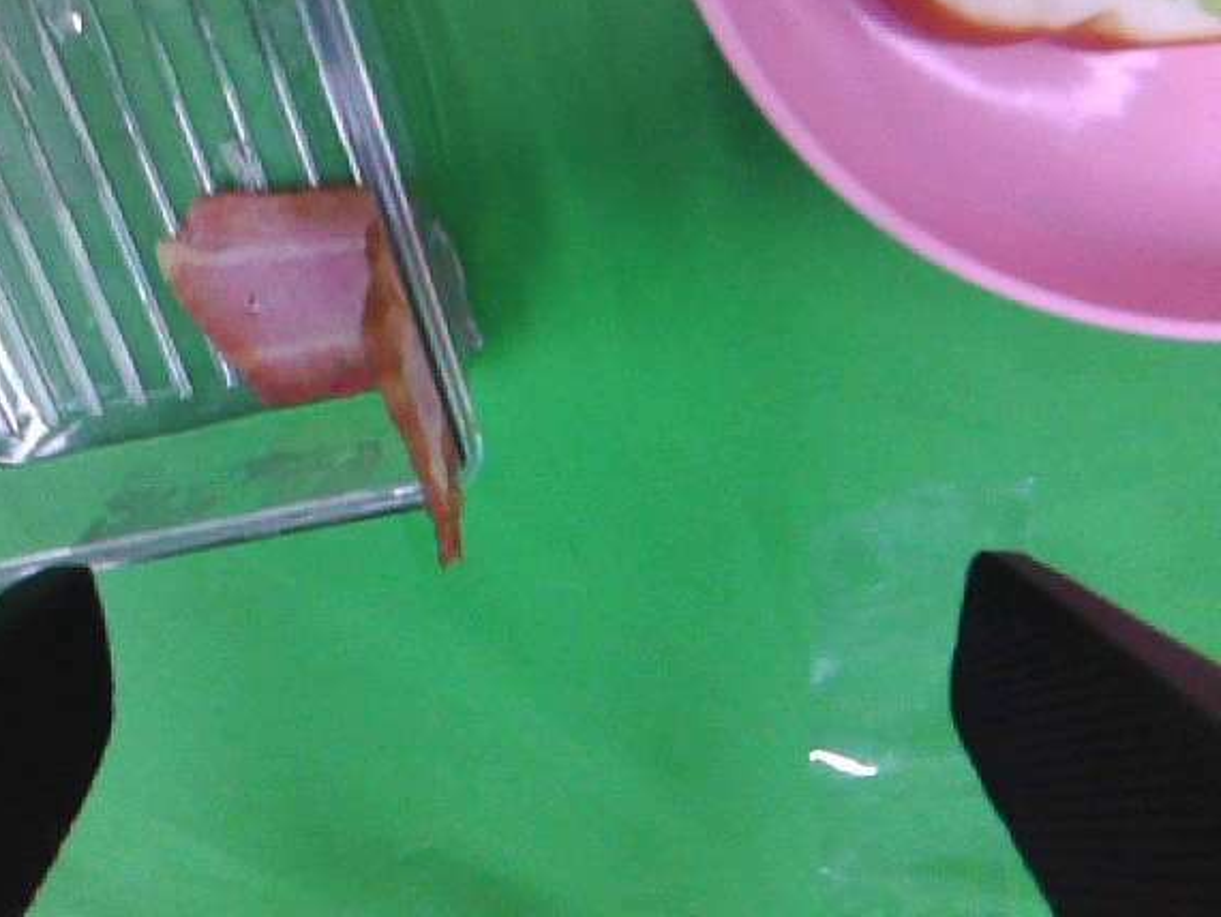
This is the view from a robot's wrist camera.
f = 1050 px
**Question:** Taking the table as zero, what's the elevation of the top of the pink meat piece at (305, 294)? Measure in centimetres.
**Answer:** About 8.9 cm.

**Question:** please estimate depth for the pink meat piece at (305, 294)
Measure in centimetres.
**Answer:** About 22.5 cm.

